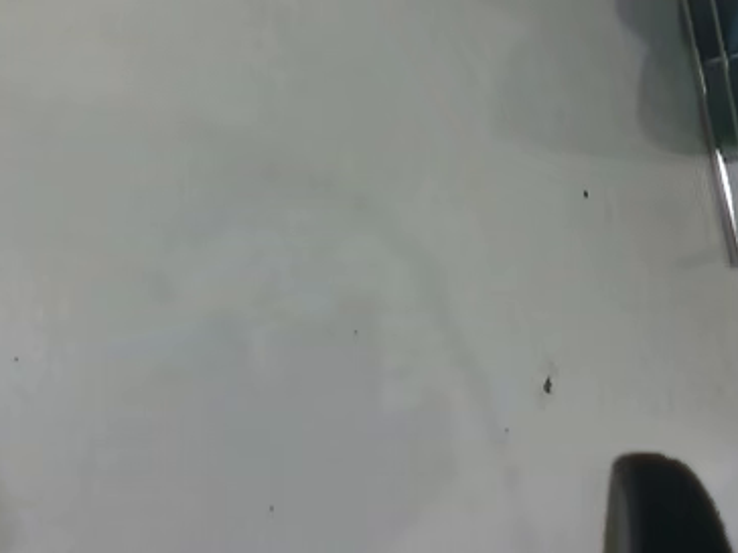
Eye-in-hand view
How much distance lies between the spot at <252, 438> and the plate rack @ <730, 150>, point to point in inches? 10.2 inches
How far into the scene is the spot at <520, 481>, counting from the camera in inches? 12.8 inches
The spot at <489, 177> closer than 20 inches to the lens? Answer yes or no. Yes
